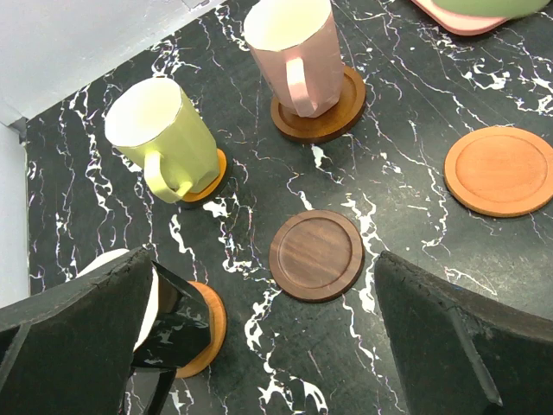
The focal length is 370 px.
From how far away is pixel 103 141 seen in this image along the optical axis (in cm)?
53.1

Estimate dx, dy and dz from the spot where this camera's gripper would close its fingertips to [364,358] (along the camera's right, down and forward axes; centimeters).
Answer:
(7.7, 10.3, 15.2)

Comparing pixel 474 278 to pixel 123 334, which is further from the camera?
pixel 474 278

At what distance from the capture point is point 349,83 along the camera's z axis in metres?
0.423

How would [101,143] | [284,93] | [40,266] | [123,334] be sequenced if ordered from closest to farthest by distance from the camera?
[123,334] < [284,93] < [40,266] < [101,143]

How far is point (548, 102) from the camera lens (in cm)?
35.0

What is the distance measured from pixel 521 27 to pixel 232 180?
0.349 metres

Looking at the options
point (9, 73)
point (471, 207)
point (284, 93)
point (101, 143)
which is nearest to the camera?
point (471, 207)

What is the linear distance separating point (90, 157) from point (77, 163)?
2.3 centimetres

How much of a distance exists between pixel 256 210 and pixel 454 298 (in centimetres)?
31.2

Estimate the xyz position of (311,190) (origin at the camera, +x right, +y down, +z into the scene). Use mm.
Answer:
(36, -17, 387)

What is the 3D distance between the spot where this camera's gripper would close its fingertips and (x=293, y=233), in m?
0.216

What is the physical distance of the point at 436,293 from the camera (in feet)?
0.317

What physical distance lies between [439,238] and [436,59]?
21.1 centimetres

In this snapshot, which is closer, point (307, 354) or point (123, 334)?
point (123, 334)

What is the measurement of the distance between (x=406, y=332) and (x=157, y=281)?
184mm

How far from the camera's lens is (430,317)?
9.8 centimetres

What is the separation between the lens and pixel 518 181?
0.320 metres

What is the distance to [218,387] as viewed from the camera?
32.6cm

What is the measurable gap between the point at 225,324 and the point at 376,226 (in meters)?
0.168

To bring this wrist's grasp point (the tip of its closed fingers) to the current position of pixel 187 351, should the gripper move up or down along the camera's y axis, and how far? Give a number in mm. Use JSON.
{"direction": "down", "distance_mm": 96}

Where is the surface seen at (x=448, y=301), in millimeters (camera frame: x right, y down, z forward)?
(42, 23, 91)

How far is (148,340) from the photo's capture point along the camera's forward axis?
24.2cm

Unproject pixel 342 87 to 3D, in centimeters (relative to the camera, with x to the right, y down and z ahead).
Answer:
(7.4, -13.5, 42.3)

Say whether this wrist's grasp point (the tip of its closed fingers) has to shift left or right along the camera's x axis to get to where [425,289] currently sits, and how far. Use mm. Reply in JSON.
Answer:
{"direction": "right", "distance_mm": 46}

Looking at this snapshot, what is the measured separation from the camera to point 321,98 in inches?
15.02

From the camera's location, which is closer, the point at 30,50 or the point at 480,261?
the point at 480,261
